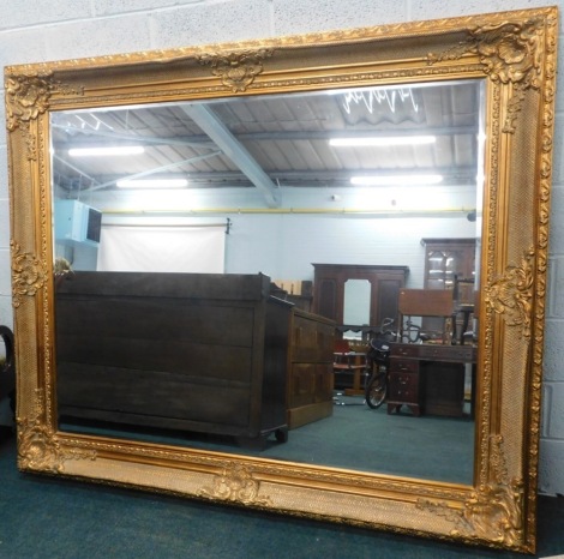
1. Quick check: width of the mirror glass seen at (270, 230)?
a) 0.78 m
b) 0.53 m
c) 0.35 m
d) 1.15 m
d
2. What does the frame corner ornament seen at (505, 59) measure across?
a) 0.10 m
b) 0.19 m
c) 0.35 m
b
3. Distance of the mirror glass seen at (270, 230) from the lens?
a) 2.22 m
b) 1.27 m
a
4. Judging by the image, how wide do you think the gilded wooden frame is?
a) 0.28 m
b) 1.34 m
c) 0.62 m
b
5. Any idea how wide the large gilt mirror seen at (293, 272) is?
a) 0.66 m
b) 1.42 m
b
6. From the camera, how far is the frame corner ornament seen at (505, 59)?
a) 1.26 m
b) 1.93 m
b
